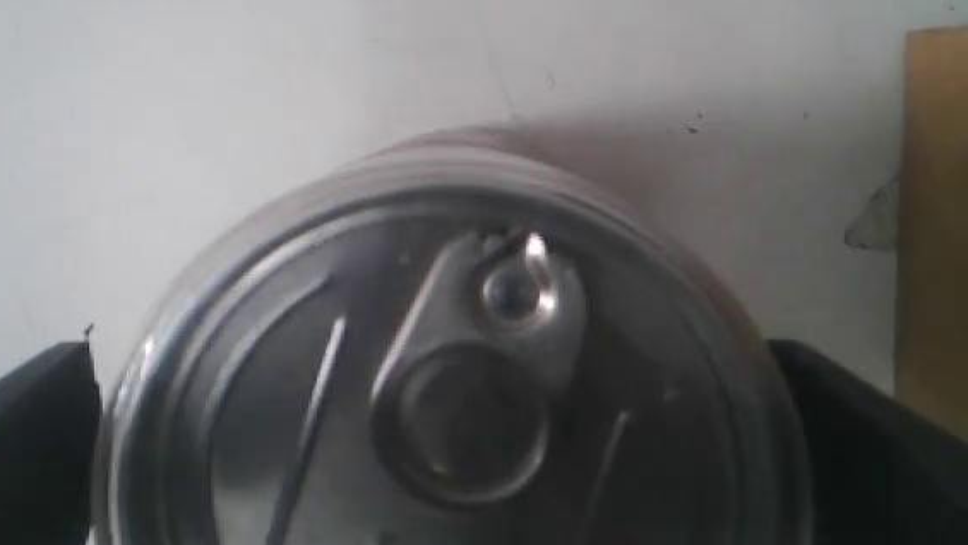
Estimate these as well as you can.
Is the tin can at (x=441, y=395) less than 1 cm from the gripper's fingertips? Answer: No.
